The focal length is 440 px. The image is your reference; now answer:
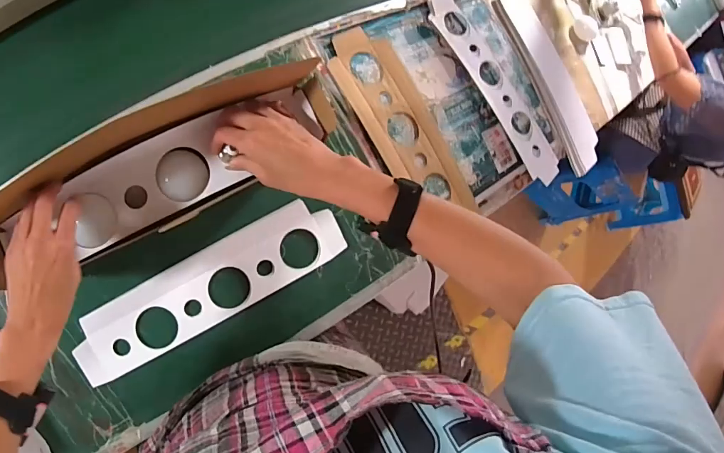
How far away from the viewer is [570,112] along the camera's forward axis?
0.872 meters

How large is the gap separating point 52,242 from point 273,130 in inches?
8.91

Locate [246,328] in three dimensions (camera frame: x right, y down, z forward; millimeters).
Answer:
(-158, 140, 577)

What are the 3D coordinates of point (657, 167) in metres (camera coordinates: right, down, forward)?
(1.349, -0.284, 1.633)

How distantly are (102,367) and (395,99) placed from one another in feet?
1.967

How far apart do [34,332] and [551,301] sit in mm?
409

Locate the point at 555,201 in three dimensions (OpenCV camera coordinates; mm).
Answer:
(756, -106, 1583)

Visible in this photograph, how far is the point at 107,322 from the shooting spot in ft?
1.635

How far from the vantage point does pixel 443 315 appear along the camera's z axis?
5.206 feet

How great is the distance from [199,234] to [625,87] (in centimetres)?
117.1

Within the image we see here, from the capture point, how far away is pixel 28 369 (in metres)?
0.265

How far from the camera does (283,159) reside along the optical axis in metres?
0.407

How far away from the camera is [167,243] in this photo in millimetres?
547

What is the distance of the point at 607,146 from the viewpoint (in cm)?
126.5

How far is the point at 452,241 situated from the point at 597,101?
33.80 inches

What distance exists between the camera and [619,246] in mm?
2150

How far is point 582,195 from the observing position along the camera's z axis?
1720mm

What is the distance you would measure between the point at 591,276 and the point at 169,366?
6.777 feet
